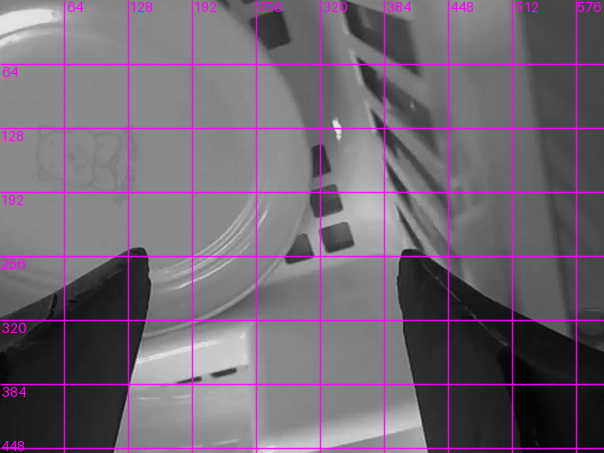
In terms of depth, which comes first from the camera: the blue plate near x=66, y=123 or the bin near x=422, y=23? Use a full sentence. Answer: When the blue plate near x=66, y=123 and the bin near x=422, y=23 are compared by distance to the camera, the closer is the bin.
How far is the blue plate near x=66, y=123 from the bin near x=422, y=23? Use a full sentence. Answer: The blue plate near x=66, y=123 and the bin near x=422, y=23 are 167 mm apart.
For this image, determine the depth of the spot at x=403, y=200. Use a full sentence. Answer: From the lens, the spot at x=403, y=200 is about 230 mm away.
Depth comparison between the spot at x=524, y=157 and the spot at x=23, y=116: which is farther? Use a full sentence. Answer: When the spot at x=524, y=157 and the spot at x=23, y=116 are compared by camera distance, the farther is the spot at x=23, y=116.
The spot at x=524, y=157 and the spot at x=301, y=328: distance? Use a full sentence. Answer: The spot at x=524, y=157 and the spot at x=301, y=328 sit about 177 mm from each other.
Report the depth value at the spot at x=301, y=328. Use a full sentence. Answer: Judging by eye, the spot at x=301, y=328 is 270 mm from the camera.
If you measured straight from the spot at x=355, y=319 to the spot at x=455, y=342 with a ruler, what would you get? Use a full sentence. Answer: The spot at x=355, y=319 and the spot at x=455, y=342 sit about 169 mm from each other.
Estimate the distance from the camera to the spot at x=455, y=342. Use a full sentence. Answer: In camera coordinates, the spot at x=455, y=342 has a depth of 98 mm.
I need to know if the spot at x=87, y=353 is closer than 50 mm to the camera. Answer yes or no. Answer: No
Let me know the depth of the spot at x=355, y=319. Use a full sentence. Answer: In camera coordinates, the spot at x=355, y=319 has a depth of 266 mm.
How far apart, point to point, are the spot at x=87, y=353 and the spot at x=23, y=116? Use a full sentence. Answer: From the spot at x=87, y=353 to the spot at x=23, y=116 it is 160 mm.
